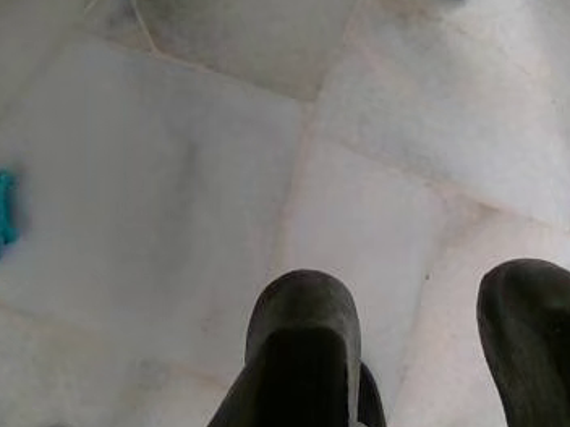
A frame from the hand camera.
Q: What's the distance from my viewpoint to point [46, 73]? Reply in plain English.
A: It's roughly 69.7 centimetres from the lens.
Q: how far between point [46, 73] and point [426, 317]
Reply in plain English.
A: It comes to 45.3 centimetres.
Q: i need the depth for point [334, 80]
Reply in plain English.
A: 65.4 centimetres from the camera.
Q: Report the point-to-point distance between point [483, 28] and point [439, 12]. Reply in plain English.
A: Close to 4.6 centimetres.
Q: How far back from the lens is point [483, 28]? Reply in plain English.
A: Roughly 64.0 centimetres.
Q: Less than 100 centimetres between the lens and point [326, 264]?
A: yes
Q: Would you say point [426, 317] lies more than 40 centimetres from where the camera is?
A: yes
